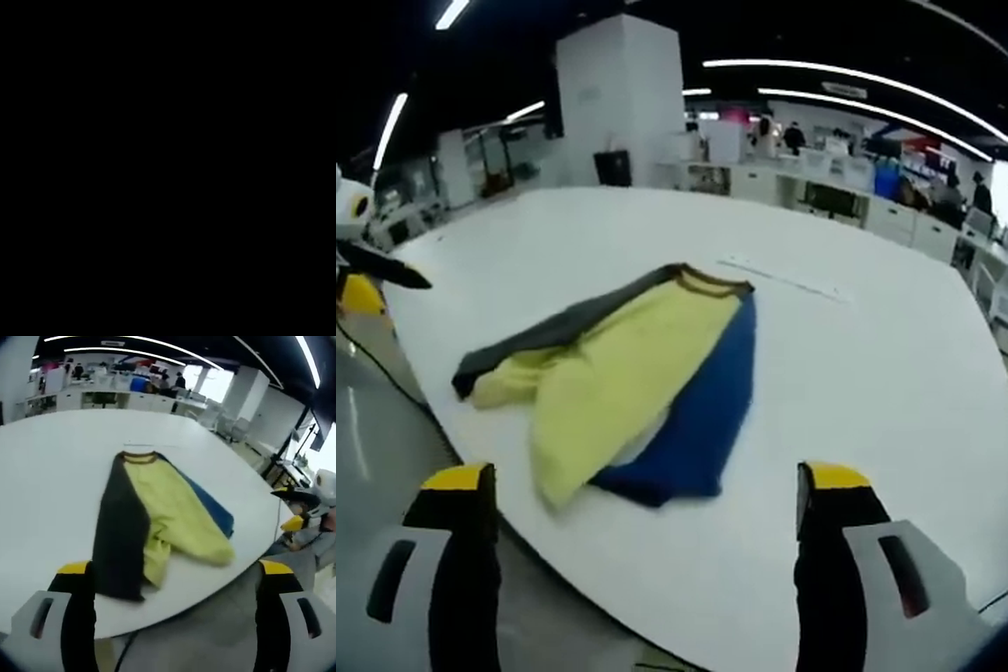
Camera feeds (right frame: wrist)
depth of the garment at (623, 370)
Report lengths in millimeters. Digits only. 342
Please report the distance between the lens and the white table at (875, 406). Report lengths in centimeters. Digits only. 30.0
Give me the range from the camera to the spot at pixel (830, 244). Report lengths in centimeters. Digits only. 71.8
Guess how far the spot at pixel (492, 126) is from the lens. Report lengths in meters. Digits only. 4.260
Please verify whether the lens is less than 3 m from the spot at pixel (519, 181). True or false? false
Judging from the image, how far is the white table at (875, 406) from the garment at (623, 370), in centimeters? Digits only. 31.9
